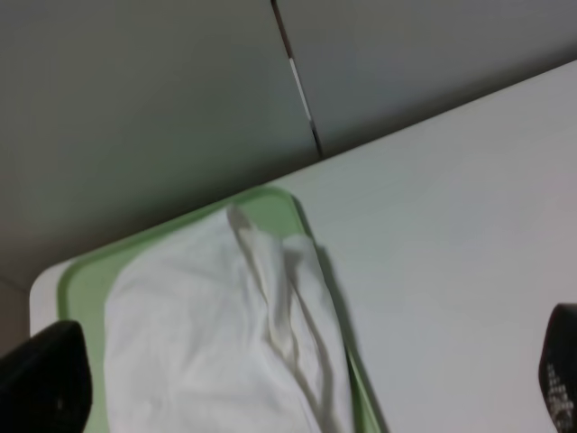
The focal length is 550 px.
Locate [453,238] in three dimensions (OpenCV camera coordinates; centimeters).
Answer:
(14.3, 2.2, 47.2)

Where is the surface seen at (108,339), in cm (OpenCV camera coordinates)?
(-16.0, 11.4, 49.6)

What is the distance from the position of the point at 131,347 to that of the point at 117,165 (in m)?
0.17

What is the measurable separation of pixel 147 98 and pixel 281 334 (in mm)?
222

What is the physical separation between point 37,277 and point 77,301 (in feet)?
0.32

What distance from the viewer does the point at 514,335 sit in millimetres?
408

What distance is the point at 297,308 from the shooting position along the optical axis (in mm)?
451

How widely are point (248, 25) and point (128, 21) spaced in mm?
88

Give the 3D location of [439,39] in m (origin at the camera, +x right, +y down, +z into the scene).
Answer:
(0.138, -0.157, 0.501)

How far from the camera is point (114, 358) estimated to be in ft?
1.58

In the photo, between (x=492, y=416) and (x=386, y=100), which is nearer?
(x=492, y=416)

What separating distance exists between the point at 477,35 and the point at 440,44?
0.120ft

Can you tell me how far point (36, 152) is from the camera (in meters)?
0.47

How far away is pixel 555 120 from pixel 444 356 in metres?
0.26

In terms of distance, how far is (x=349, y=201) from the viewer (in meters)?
0.53

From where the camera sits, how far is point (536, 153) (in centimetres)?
50.2

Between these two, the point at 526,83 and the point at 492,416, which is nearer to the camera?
the point at 492,416

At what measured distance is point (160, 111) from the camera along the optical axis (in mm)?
472

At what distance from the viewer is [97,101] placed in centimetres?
44.3

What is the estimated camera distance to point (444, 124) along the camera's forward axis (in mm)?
554
